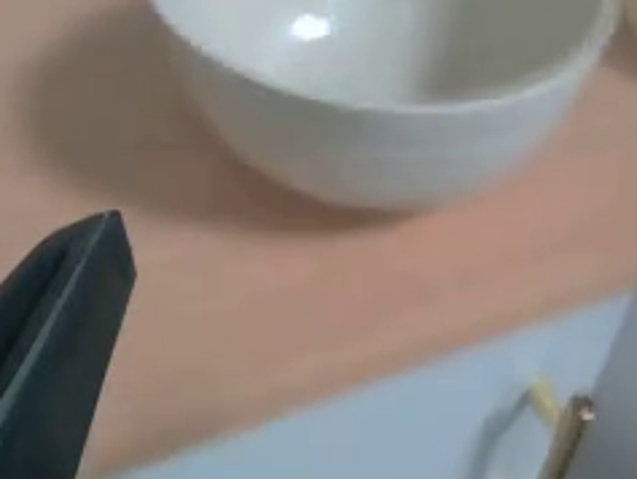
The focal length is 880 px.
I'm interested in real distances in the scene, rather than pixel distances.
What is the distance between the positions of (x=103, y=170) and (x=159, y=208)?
28mm

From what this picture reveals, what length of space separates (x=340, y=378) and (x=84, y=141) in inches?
5.41

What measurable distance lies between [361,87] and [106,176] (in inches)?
4.01

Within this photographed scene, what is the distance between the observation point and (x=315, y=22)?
347 mm

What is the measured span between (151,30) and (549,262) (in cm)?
19.5

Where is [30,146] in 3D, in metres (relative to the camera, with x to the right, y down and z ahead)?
(-0.104, -0.033, 0.331)

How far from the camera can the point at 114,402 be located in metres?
0.259

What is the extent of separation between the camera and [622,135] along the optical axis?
0.347 m

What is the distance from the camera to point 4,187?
0.317 m

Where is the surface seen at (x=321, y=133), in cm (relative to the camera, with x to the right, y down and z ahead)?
(0.1, -2.9, 24.5)

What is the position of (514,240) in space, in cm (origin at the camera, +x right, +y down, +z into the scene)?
(7.0, 0.0, 30.7)

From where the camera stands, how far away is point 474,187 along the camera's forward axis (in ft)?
0.884

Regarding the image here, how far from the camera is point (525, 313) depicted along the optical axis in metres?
0.288

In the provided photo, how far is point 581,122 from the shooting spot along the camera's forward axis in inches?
13.79

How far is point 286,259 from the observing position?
0.298m

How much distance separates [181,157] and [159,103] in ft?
0.104

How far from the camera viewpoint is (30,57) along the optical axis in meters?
0.364
